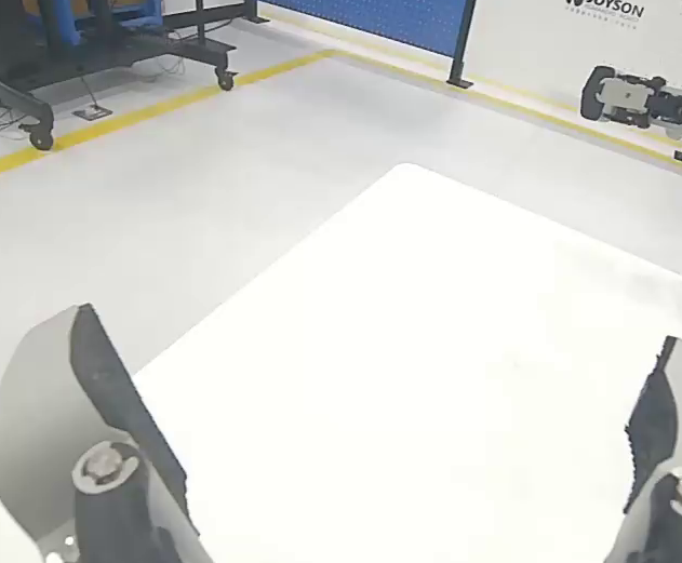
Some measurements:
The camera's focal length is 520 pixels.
[request] the depth at pixel [352, 15]?
[reply] Pixel [352, 15] has a depth from the camera of 3.40 metres.
[request] Please report the distance between the lens and pixel [283, 224].
[reply] Relative to the camera, pixel [283, 224] sits at a depth of 1.77 metres.
[request] How far off is pixel [450, 413] from whoever took this picture?
[reply] The depth at pixel [450, 413] is 0.46 metres.
